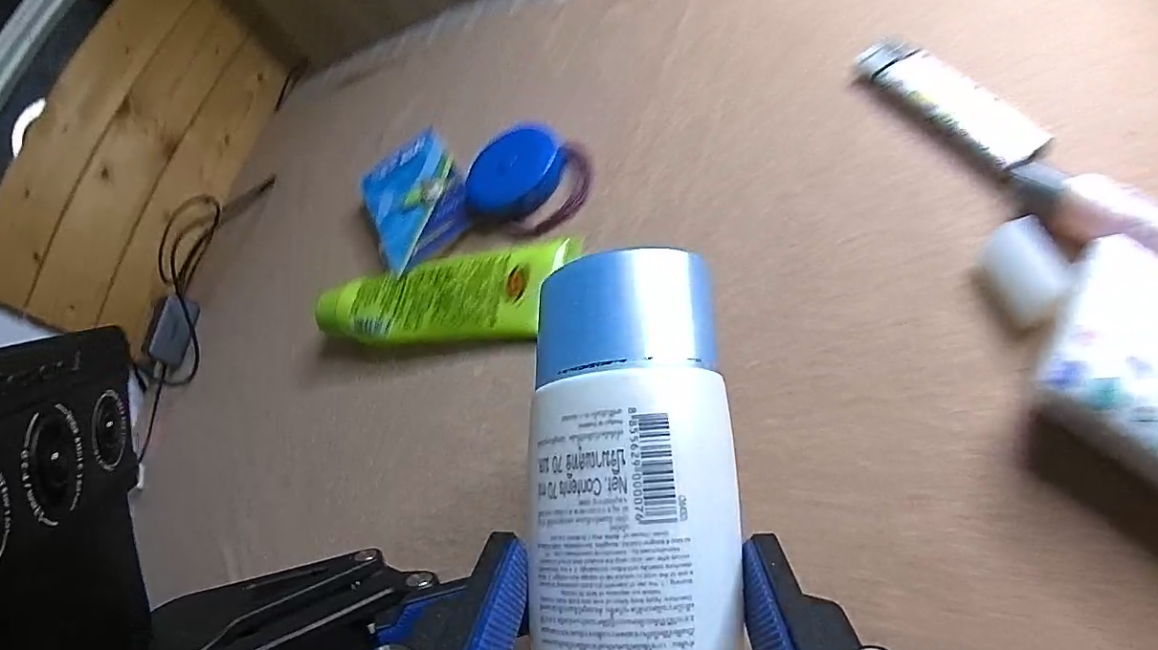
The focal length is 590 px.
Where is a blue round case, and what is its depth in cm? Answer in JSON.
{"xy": [518, 172], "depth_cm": 25.7}
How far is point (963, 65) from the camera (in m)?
0.183
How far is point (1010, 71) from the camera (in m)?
0.173
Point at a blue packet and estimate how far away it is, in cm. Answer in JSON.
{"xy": [412, 191], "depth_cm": 30.0}
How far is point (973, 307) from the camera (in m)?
0.161
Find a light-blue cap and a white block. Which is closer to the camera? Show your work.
Light-blue cap: pixel (627, 314), depth ≈ 10.6 cm
White block: pixel (1025, 277), depth ≈ 14.5 cm
Compare the depths: 10.6 < 14.5
Closer to the camera: light-blue cap
